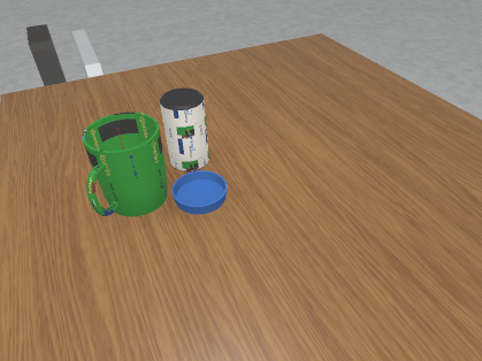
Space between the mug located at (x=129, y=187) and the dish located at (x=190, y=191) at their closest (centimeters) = 0.8
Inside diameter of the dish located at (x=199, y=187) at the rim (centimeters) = 7.7
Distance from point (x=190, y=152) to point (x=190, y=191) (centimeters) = 6.3
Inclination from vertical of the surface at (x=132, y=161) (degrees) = 0
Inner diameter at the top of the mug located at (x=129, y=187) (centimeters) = 9.1
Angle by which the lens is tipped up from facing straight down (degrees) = 50
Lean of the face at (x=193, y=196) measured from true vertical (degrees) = 90
